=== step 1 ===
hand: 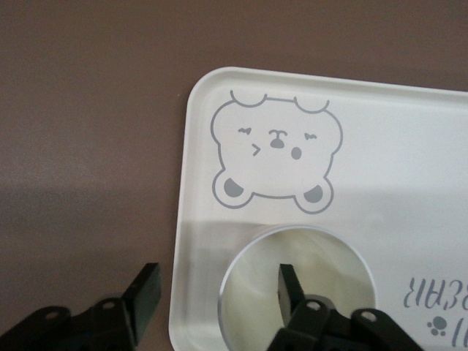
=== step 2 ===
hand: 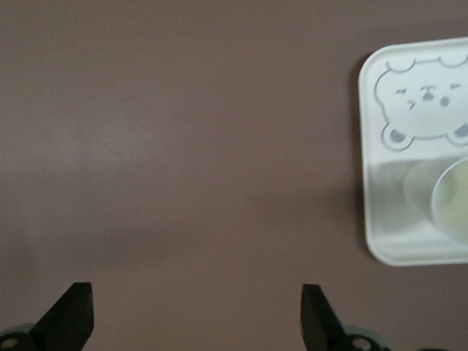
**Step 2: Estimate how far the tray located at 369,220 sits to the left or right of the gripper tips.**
16.6 cm right

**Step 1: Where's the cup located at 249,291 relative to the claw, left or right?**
right

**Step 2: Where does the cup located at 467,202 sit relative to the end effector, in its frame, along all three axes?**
26.4 cm right, 1.0 cm up, 19.7 cm forward

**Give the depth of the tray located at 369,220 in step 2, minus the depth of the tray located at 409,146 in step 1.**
13.7 cm

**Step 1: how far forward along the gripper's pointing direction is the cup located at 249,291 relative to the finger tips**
4.0 cm

